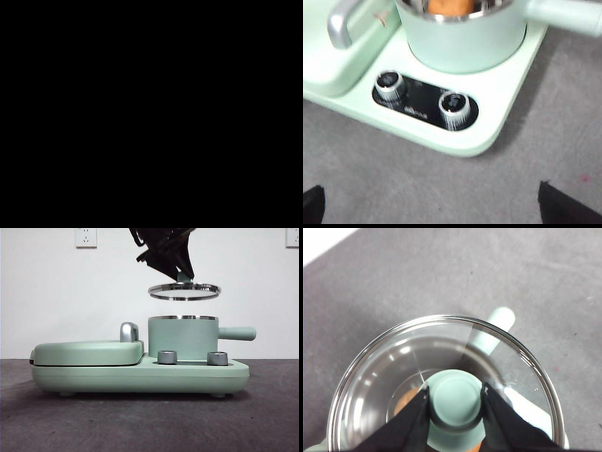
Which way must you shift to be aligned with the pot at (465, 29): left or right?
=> Right.
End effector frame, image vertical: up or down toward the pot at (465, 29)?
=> Up.
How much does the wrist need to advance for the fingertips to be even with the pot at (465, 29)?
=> 24.1 cm.
